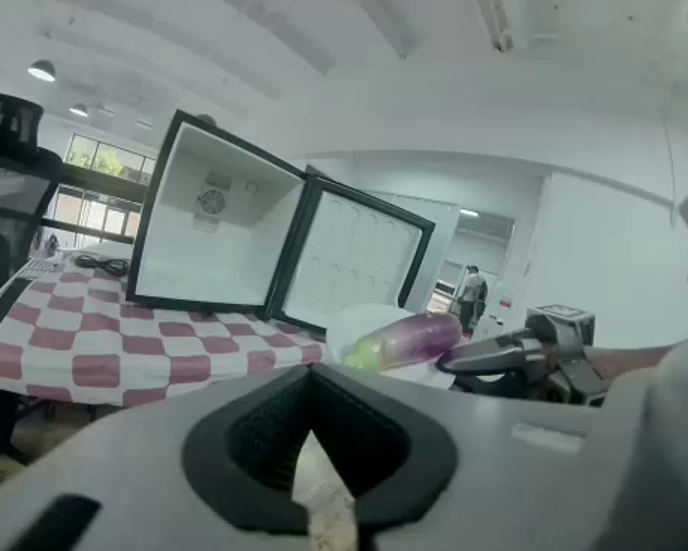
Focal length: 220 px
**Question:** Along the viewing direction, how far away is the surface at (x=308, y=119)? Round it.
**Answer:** about 315 centimeters

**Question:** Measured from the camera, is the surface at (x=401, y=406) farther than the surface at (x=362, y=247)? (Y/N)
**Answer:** N

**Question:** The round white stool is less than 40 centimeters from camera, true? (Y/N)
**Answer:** not in the image

